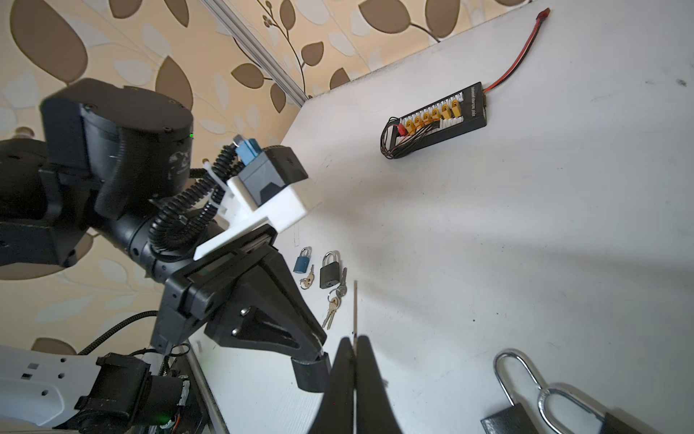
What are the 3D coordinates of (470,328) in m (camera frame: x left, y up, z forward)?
(-0.103, -0.099, 0.220)

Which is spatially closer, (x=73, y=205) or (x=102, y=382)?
(x=73, y=205)

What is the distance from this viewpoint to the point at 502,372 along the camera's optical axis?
193 mm

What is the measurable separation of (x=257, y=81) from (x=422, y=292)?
81.1 centimetres

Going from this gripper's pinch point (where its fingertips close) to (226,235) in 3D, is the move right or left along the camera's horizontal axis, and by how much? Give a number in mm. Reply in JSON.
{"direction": "left", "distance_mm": 86}

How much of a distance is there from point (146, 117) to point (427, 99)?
39.0cm

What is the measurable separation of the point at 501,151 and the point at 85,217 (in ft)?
1.30

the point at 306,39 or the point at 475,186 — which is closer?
the point at 475,186

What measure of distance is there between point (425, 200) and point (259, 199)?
0.741ft

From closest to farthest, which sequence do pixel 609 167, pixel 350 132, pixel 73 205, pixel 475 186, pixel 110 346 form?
pixel 73 205, pixel 609 167, pixel 475 186, pixel 350 132, pixel 110 346

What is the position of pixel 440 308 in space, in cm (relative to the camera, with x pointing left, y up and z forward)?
(-8.5, -9.2, 24.3)

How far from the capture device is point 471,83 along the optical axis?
373 millimetres

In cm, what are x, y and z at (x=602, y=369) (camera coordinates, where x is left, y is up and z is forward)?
(-16.5, -10.0, 16.2)

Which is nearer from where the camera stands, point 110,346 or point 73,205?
point 73,205

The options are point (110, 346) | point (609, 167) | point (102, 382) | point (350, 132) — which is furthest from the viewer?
point (110, 346)

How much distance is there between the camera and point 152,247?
6.87 inches

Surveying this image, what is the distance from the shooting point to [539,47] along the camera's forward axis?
0.33 meters

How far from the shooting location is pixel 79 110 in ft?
0.46

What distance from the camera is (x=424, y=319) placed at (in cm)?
24.8

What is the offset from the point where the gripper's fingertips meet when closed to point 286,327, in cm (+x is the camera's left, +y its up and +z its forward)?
(5.1, -3.1, 8.6)

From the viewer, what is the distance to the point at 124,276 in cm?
59.4

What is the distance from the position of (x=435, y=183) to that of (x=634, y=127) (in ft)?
0.60

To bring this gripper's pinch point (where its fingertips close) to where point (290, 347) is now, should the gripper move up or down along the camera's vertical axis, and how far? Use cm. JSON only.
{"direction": "down", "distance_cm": 4.8}

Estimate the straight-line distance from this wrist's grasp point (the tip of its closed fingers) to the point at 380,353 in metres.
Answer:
0.19

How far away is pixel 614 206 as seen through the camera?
0.653ft

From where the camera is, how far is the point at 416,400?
219mm

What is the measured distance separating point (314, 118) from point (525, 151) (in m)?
0.57
